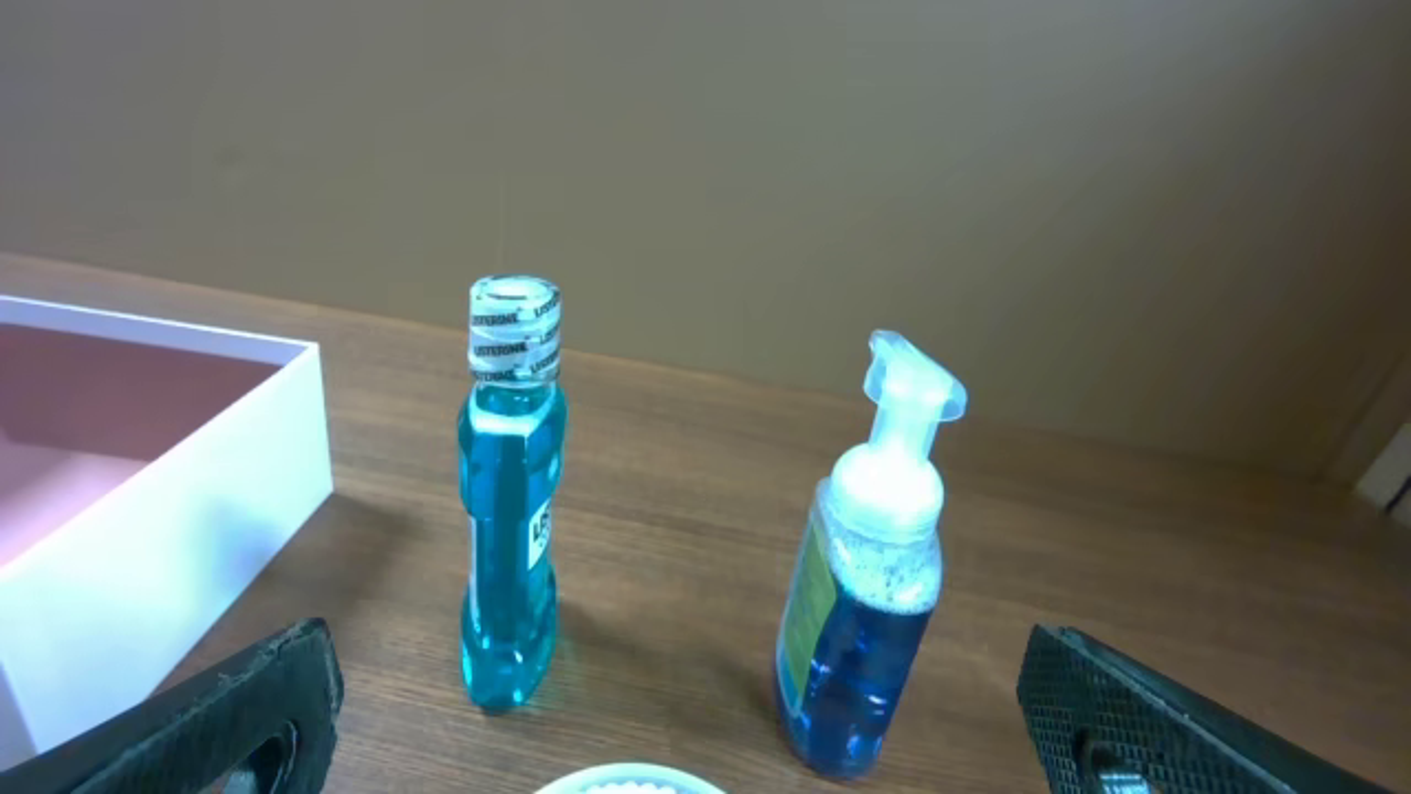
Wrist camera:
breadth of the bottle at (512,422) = 3.2 cm
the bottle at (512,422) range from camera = 24.4 cm
